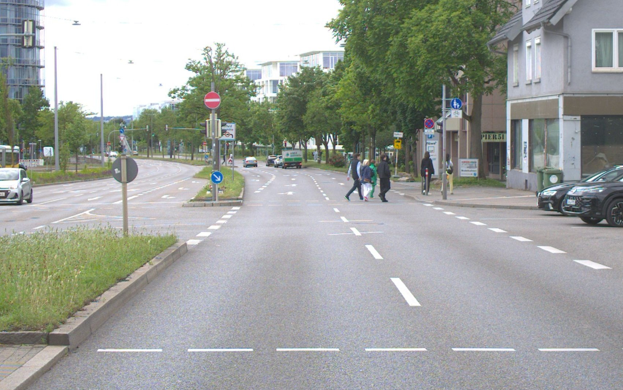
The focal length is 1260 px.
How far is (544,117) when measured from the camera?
1939 inches

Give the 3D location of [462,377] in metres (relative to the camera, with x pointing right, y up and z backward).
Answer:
(1.08, -1.29, -8.98)

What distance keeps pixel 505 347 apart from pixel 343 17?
53825mm

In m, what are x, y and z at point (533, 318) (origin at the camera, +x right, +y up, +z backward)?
(2.18, -1.20, -12.37)

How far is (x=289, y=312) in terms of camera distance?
1260cm

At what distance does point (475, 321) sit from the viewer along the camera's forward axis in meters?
12.1

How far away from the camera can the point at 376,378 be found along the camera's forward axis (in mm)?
8833

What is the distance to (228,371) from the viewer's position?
9.09 m

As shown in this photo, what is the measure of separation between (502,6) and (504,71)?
12.1 ft

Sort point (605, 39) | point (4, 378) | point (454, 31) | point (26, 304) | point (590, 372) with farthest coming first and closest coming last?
point (454, 31)
point (605, 39)
point (26, 304)
point (590, 372)
point (4, 378)

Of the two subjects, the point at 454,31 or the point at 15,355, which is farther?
the point at 454,31

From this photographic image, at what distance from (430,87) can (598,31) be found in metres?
18.6

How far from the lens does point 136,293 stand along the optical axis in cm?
1322

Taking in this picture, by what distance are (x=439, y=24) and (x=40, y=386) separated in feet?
170

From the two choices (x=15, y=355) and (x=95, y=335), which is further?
(x=95, y=335)

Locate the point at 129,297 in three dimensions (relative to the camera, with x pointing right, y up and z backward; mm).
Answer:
(-1832, -1027, -12702)

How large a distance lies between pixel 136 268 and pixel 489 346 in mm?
5712

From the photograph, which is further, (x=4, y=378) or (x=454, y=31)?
(x=454, y=31)

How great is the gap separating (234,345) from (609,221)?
22.1 m

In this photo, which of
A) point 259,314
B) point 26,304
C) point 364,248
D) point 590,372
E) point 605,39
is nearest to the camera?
point 590,372

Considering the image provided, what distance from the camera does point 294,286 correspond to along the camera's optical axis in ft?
49.1

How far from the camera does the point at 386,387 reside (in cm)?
855

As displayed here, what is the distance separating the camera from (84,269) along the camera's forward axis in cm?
1410
